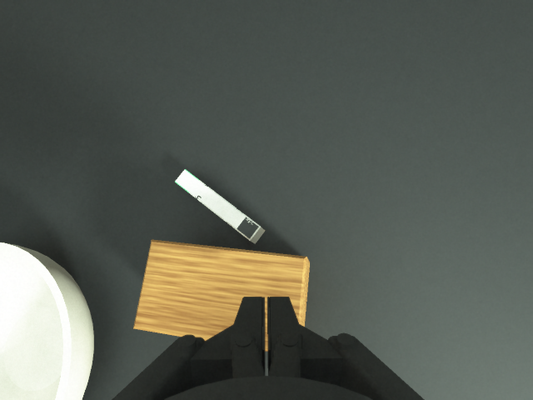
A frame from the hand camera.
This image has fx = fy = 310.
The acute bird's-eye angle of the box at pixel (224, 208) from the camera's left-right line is 38 degrees.
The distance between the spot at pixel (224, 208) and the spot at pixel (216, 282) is 6 cm.
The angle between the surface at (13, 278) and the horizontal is 44 degrees.
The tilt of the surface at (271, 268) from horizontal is 0 degrees.
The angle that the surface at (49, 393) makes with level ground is 30 degrees.
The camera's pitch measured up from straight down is 17 degrees.
